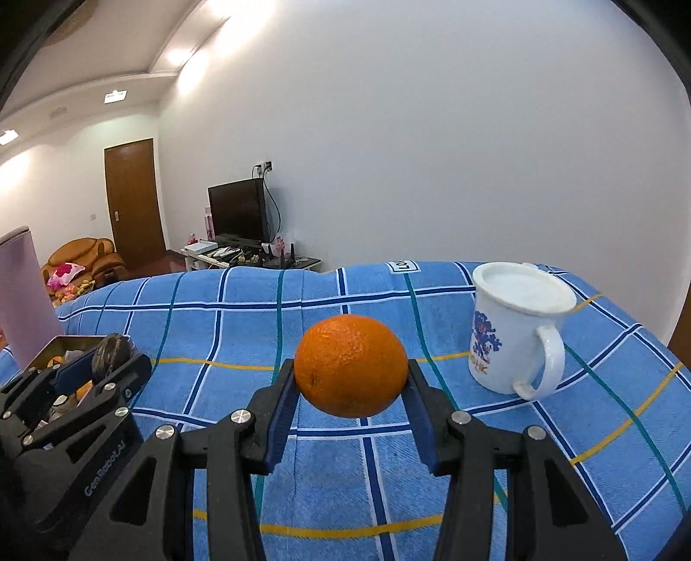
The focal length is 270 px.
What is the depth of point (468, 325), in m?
0.283
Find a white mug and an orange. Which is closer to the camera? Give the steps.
White mug: at (524, 304), depth ~ 16.3 cm
Orange: at (351, 363), depth ~ 9.3 cm
Comparison: 9.3 < 16.3
Answer: orange
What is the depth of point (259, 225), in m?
1.665
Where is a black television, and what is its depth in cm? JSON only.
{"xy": [238, 207], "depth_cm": 173.5}
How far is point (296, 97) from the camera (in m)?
1.259
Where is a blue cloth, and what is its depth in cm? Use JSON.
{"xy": [219, 334], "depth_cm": 28.6}
